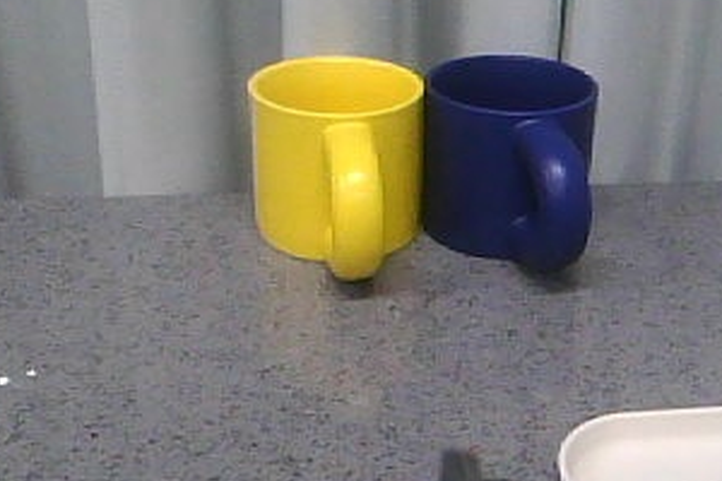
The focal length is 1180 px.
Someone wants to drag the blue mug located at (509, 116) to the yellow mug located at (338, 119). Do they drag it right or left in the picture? left
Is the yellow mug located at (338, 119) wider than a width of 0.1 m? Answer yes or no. No
